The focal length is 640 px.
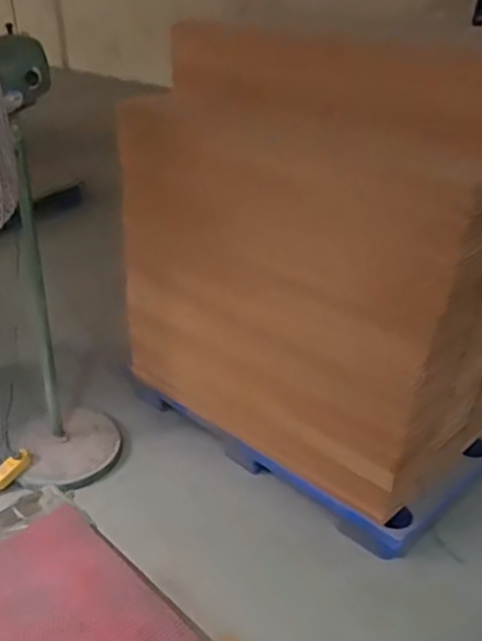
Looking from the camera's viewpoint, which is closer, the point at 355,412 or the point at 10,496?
the point at 355,412

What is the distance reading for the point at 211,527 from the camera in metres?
1.76

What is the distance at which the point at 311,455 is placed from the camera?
177.8 centimetres

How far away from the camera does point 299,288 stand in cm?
162.0

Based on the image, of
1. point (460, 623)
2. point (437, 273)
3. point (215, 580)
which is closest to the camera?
point (437, 273)

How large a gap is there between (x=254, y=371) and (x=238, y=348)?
78 millimetres

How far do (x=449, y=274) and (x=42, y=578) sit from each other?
987 mm

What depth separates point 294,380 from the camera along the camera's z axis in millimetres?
1719

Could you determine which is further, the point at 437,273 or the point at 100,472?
the point at 100,472

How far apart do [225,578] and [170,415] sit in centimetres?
72.4

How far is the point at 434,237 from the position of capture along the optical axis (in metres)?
1.35

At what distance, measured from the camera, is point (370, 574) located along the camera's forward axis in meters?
1.74

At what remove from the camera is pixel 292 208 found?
158.0 cm

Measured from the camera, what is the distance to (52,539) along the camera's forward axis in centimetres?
82.1

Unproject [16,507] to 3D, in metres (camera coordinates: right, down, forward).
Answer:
(-0.329, 0.272, 0.877)

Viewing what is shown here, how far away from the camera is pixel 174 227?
1.76m

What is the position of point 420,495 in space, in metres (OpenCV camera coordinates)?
(0.503, 0.494, 1.780)

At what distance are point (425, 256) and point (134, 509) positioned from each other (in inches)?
42.12

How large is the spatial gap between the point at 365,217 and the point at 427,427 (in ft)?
1.88

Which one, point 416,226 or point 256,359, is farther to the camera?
point 256,359

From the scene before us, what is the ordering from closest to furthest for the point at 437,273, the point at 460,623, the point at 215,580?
the point at 437,273 → the point at 215,580 → the point at 460,623

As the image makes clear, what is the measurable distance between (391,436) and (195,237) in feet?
2.36

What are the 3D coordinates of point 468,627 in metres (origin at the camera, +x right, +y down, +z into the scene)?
(0.624, 0.837, 1.680)
